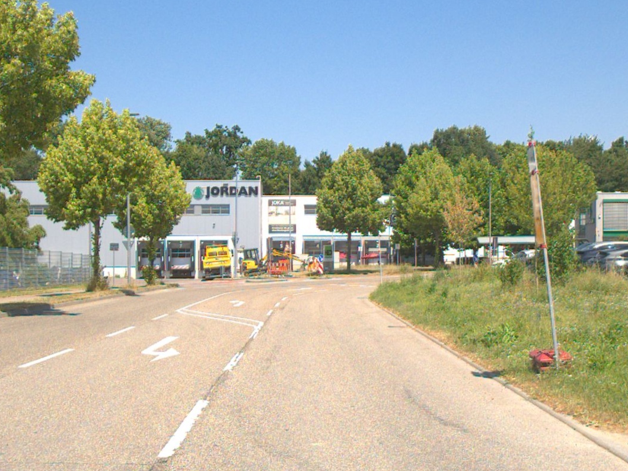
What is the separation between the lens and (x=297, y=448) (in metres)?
7.91

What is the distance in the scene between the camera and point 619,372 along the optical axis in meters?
11.4

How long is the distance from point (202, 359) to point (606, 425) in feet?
25.2

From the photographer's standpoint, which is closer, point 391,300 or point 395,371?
point 395,371

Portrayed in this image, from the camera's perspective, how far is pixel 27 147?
26357 mm

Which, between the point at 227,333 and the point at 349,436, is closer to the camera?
the point at 349,436

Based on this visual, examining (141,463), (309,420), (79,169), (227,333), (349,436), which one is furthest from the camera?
(79,169)

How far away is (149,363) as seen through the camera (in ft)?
47.4

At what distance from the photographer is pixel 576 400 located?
1026 centimetres

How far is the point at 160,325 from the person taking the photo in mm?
23388

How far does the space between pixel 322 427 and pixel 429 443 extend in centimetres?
119

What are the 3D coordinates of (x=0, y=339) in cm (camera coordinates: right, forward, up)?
(-600, 1831, -190)

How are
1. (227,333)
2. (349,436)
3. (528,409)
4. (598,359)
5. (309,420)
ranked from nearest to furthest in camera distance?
(349,436)
(309,420)
(528,409)
(598,359)
(227,333)

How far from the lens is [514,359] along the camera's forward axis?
13790mm

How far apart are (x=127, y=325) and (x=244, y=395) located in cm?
1270

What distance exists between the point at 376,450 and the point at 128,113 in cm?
3515

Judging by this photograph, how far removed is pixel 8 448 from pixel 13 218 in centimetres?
6591

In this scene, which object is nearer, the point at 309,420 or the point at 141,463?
the point at 141,463

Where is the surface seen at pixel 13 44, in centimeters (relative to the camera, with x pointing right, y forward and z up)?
(-719, 2310, 436)

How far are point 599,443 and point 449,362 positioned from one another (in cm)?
695

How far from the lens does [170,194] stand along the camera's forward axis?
5427 centimetres

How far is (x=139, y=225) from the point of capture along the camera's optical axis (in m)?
53.3

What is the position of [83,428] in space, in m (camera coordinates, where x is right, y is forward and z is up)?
(-2.11, 8.71, -1.68)
